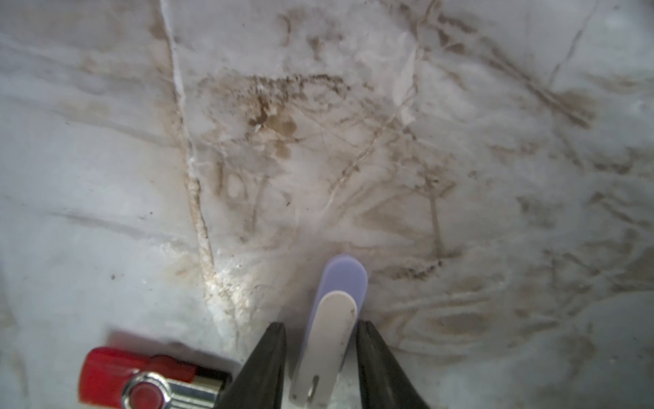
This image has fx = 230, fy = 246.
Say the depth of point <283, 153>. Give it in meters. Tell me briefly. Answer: Estimated at 0.093 m.
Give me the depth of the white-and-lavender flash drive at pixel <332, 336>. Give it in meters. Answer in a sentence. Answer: The white-and-lavender flash drive at pixel <332, 336> sits about 0.087 m away.
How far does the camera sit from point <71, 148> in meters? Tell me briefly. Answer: Estimated at 0.090 m.
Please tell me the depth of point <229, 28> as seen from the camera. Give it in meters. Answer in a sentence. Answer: It's 0.090 m away.
